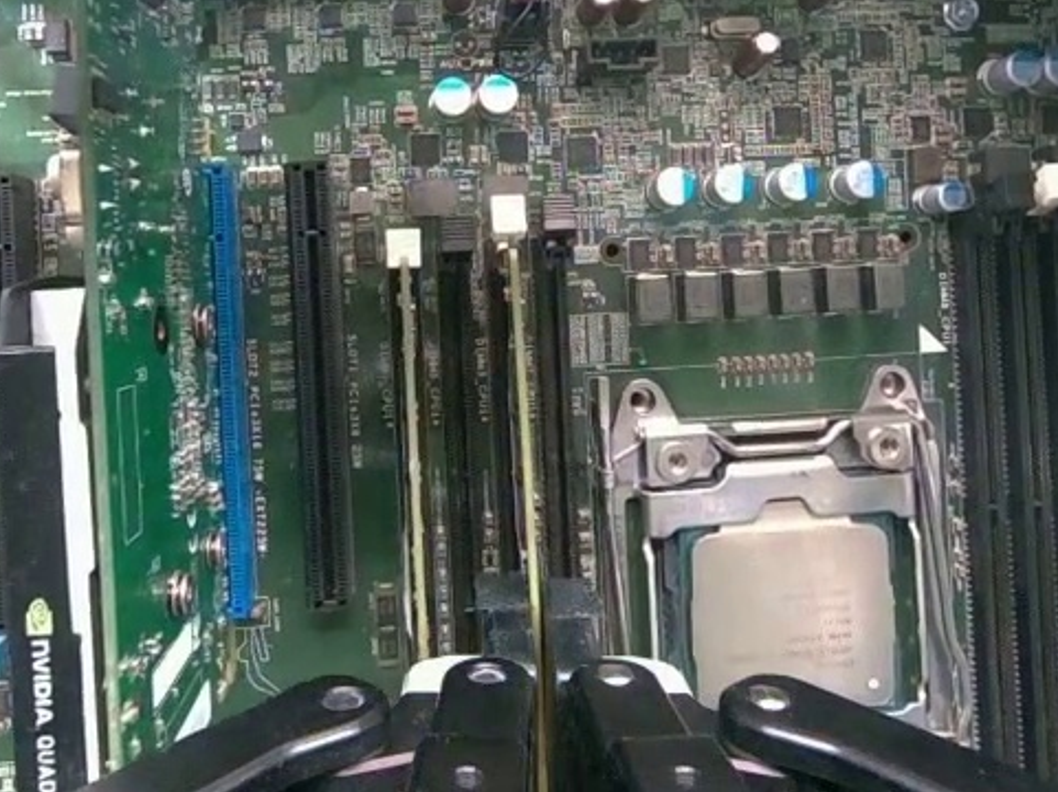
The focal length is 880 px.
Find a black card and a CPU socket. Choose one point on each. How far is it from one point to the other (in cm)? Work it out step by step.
Black card: pixel (45, 535), depth: about 11.1 cm
CPU socket: pixel (790, 586), depth: about 18.2 cm
Offset in the image plane: about 12.5 cm
Depth offset = 18.2 - 11.1 = 7.1 cm
Straight-line distance = sqrt(offset in the image plane^2 + depth offset^2) = sqrt(12.5^2 + 7.1^2) = 14.4 cm
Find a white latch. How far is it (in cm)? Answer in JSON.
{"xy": [509, 207], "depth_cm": 16.6}
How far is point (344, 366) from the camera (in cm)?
18.1
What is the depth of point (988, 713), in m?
0.19
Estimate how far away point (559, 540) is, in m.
0.18
